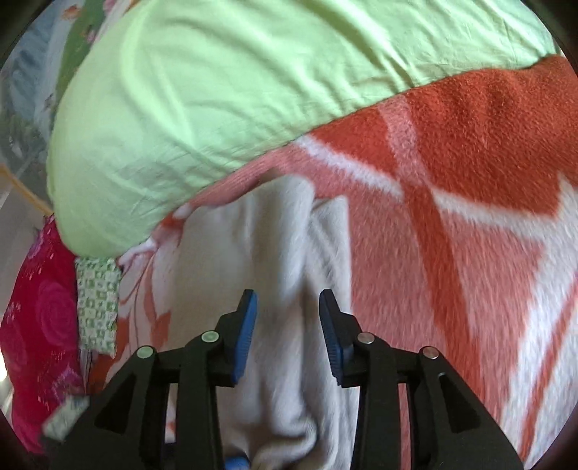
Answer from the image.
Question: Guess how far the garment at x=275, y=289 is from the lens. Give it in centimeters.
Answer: 15.4 cm.

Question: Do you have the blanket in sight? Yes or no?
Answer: Yes.

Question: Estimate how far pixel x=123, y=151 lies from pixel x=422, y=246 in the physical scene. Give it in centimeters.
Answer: 37.9 cm.

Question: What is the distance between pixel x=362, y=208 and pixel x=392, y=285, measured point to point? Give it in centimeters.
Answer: 7.7 cm.

